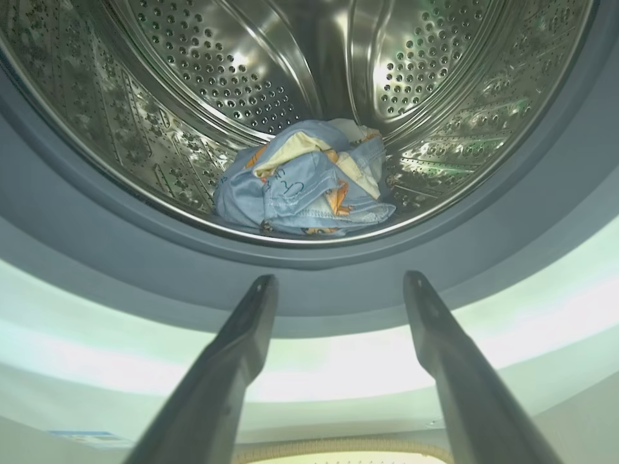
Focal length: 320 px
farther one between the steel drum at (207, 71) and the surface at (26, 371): the steel drum at (207, 71)
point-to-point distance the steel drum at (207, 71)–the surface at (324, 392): 35.6 centimetres
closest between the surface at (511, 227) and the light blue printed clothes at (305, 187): the surface at (511, 227)
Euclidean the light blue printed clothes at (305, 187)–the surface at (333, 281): 7.9 centimetres
